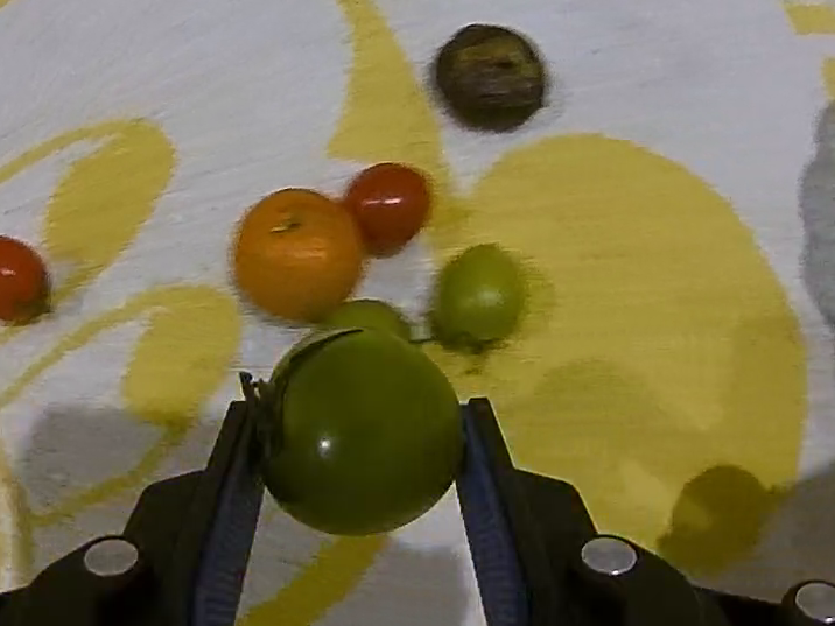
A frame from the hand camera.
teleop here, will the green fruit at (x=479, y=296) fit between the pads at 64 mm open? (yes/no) yes
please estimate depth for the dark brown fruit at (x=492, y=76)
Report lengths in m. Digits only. 0.235
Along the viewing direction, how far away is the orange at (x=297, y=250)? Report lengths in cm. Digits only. 19.6
